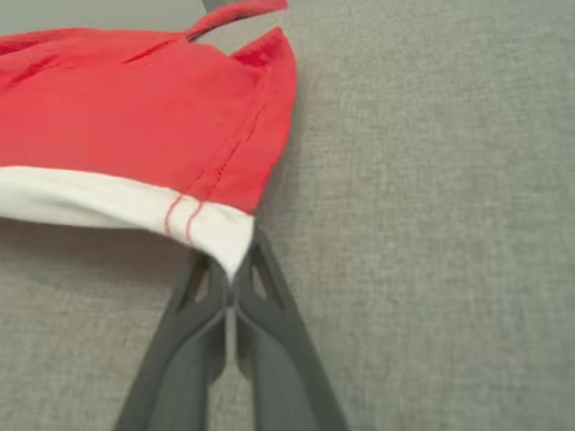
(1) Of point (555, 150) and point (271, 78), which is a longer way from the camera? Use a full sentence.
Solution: Of point (555, 150) and point (271, 78), the one with the larger depth is point (271, 78).
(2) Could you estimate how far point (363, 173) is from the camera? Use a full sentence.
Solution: Along the camera's viewing axis, point (363, 173) is 15.0 cm out.
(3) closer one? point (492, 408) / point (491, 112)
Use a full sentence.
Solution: Of point (492, 408) and point (491, 112), the lower depth value goes to point (492, 408).
